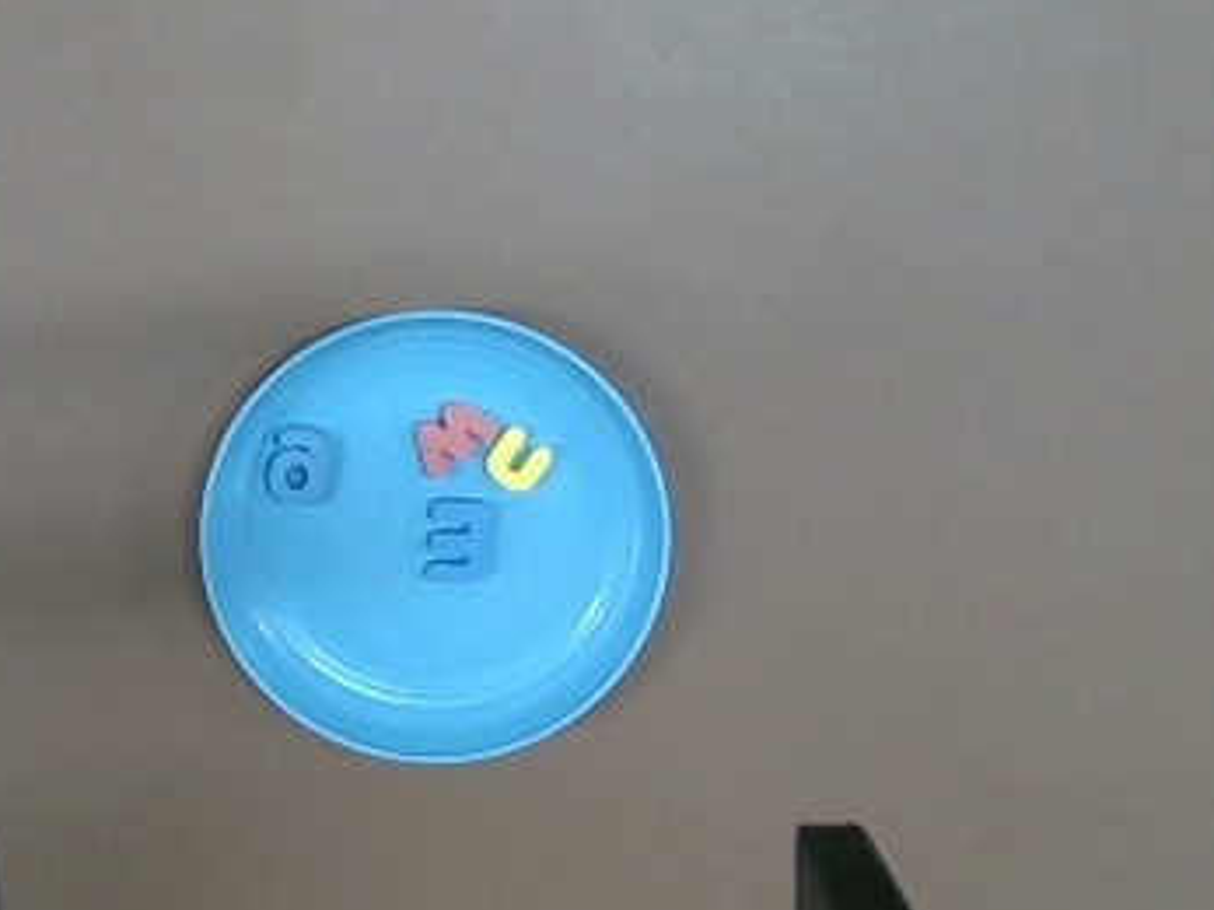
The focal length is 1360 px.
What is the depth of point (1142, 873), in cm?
62.1
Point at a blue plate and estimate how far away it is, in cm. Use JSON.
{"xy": [432, 498], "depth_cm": 58.4}
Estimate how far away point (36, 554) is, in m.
0.593
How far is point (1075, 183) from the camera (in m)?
0.569
